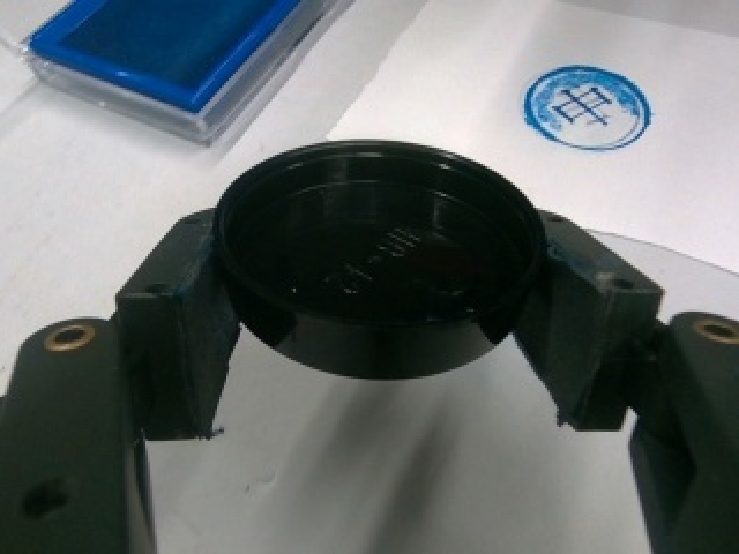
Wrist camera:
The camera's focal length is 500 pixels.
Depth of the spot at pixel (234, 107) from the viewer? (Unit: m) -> Approximately 0.176 metres
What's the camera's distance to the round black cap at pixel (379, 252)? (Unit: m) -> Approximately 0.091 metres
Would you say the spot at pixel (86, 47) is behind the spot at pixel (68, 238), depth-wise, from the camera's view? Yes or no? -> Yes
